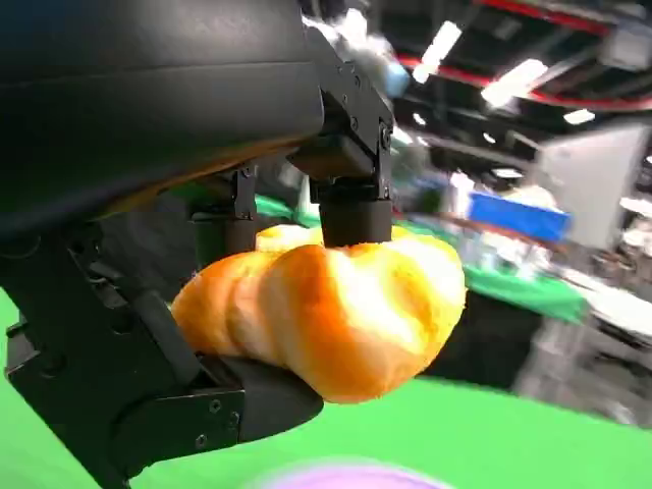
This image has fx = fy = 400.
point [568, 303] depth from viewpoint: 84 centimetres
point [629, 466] depth value: 36 centimetres
distance from camera to point [473, 286]: 83 centimetres
which farther point [10, 396] vs point [487, 258]: point [487, 258]
point [487, 258] distance from point [568, 303]: 19 centimetres
point [65, 465] depth (from camera): 22 centimetres
